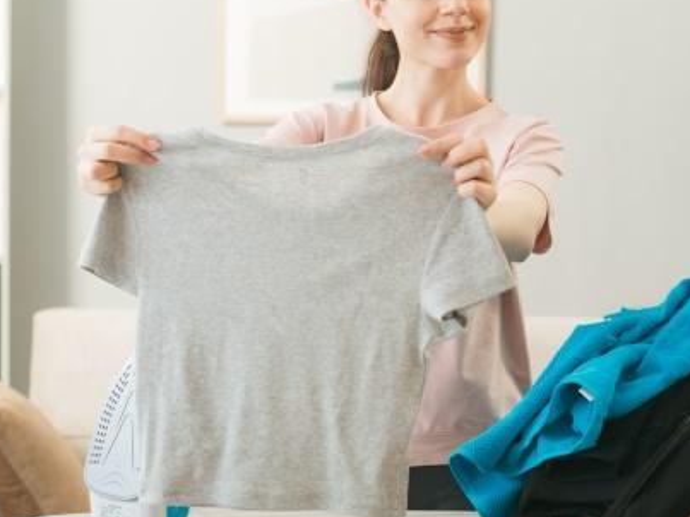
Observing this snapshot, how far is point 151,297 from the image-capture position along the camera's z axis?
1.77 m

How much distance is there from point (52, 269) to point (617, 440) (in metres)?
3.10

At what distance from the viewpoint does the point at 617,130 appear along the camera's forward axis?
14.4ft

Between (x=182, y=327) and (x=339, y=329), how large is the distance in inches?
6.7

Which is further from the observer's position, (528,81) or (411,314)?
(528,81)

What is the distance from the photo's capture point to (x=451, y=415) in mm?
1905

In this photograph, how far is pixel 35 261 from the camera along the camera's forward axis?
462cm

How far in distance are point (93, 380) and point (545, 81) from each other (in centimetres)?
164

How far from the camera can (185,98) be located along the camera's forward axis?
449cm

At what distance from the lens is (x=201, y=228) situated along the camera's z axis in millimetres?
1739

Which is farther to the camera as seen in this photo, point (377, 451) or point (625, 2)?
point (625, 2)

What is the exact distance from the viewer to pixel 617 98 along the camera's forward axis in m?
4.38

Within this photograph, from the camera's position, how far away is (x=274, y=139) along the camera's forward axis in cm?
206

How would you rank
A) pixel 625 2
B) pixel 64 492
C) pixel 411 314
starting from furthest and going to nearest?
pixel 625 2 > pixel 64 492 > pixel 411 314

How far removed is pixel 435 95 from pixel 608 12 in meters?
2.45

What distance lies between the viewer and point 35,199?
15.1 feet

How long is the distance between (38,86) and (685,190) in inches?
70.7

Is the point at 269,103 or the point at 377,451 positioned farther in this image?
the point at 269,103

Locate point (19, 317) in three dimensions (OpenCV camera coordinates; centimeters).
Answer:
(-90, 16, 462)

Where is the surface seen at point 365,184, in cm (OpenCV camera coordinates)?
(2, -8, 171)

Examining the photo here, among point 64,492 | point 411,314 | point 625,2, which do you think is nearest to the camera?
point 411,314

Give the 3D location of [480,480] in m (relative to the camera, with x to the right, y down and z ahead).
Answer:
(0.15, 0.24, 1.78)

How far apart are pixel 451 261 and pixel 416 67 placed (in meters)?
0.41
